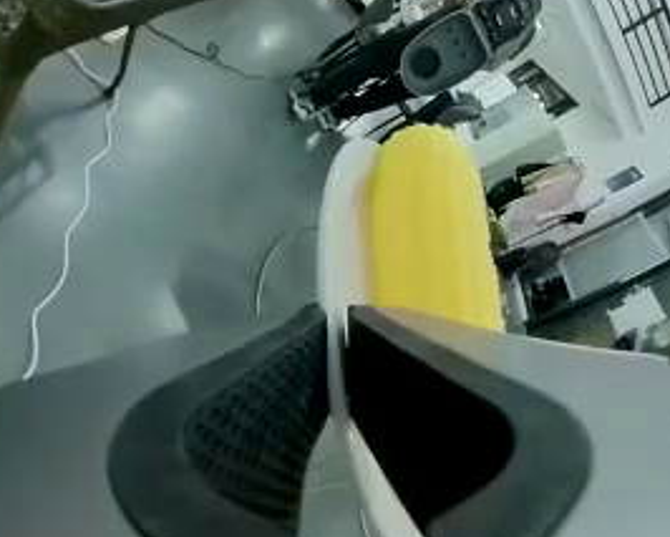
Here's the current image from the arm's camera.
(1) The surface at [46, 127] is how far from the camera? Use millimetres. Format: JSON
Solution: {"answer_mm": 813}
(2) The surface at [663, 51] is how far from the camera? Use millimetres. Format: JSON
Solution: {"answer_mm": 3723}
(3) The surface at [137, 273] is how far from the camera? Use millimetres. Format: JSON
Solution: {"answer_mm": 973}
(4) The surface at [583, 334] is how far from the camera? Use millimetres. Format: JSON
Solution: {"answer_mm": 4149}
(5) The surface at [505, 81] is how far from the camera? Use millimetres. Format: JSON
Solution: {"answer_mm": 4864}
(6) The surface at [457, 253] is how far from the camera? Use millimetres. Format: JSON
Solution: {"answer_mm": 143}
